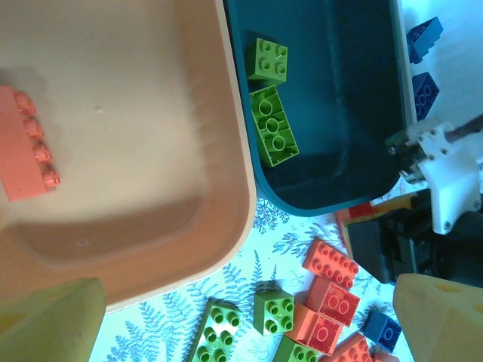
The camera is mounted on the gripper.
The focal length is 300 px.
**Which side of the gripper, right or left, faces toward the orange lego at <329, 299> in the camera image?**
Right

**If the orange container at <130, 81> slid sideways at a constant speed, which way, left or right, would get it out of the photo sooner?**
Left

